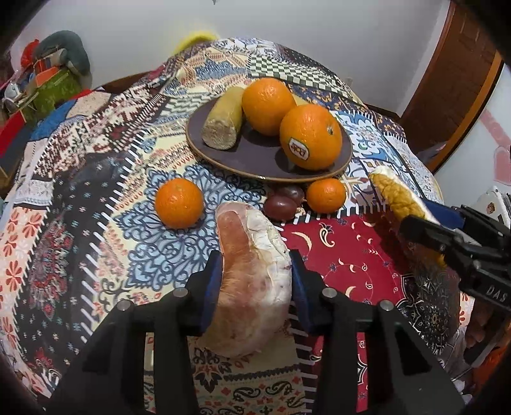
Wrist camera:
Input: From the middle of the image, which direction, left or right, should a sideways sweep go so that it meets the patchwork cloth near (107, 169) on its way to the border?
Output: left
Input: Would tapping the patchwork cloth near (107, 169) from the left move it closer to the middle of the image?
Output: yes
